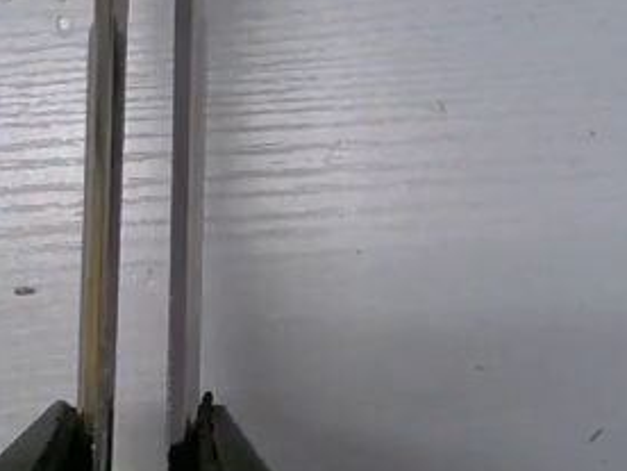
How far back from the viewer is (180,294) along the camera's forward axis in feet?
0.602

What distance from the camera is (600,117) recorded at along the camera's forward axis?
18.9cm

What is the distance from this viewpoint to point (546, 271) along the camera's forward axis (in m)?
0.187

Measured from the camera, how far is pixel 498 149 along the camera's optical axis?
0.188 metres

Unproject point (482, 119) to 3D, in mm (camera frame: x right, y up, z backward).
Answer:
(33, 23, -188)

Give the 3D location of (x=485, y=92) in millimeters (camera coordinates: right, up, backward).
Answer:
(33, 28, -188)

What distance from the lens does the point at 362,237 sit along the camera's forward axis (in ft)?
0.609

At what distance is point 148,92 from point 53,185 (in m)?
0.028

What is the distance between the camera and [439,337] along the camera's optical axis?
0.186 m

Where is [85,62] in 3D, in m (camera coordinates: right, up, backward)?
(-0.048, 0.036, -0.185)

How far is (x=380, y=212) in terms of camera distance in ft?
0.611

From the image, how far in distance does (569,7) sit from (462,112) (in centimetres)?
2.9

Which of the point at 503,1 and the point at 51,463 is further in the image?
the point at 503,1

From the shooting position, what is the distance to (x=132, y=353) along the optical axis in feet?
0.599

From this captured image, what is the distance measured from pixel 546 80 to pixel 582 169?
19mm

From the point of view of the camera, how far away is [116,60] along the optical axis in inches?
7.28

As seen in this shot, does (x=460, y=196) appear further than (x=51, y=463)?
Yes

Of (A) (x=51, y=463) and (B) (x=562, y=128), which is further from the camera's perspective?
(B) (x=562, y=128)

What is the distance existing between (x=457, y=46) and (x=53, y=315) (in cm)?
9.9

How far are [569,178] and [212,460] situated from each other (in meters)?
0.105

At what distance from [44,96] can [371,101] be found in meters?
0.067
